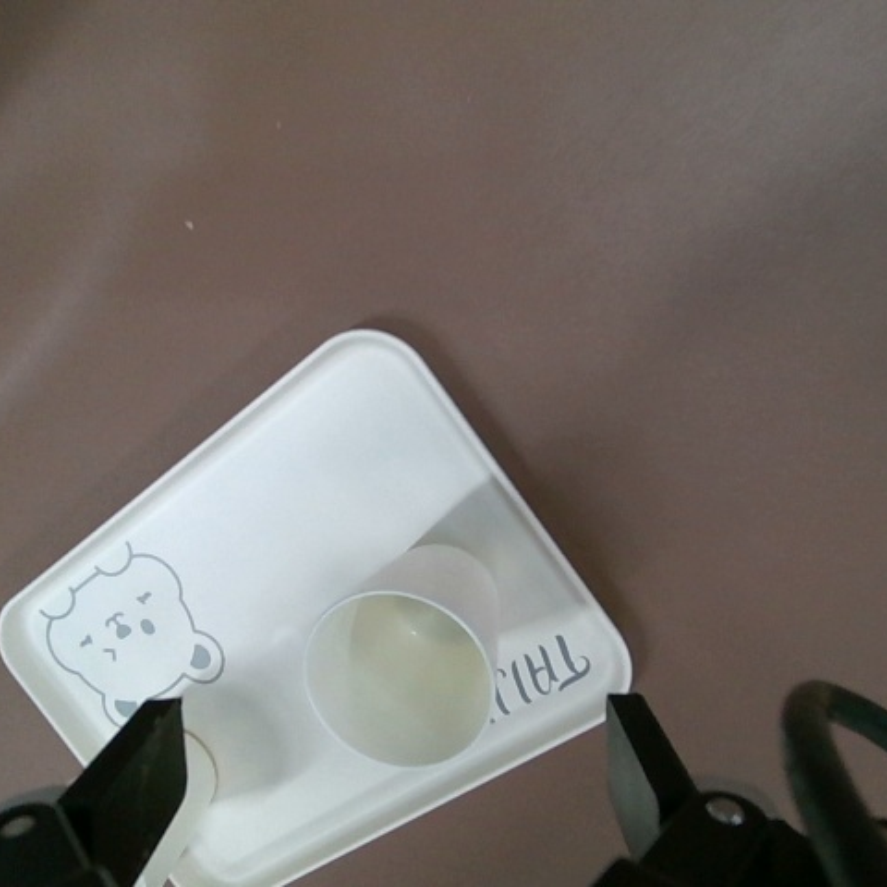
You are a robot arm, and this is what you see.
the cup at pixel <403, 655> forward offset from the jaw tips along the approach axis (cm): 16.7
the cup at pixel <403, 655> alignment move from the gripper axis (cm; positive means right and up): (-0.6, -5.8)
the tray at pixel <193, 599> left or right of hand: left
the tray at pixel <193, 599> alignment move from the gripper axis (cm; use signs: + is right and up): (-12.2, -4.9)
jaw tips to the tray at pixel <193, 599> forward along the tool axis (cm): 22.1
